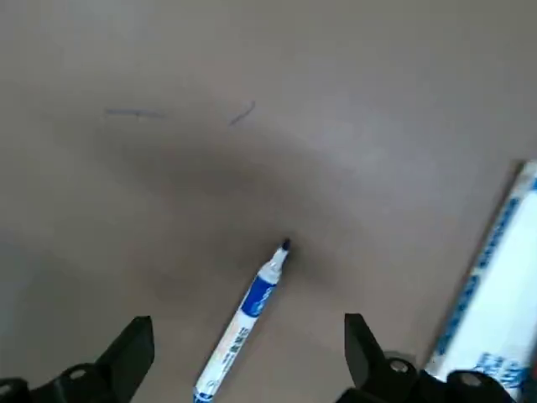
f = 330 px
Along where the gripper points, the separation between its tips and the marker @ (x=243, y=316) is 64 millimeters.
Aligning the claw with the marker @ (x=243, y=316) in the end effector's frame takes 9 millimeters left and 31 millimeters down.
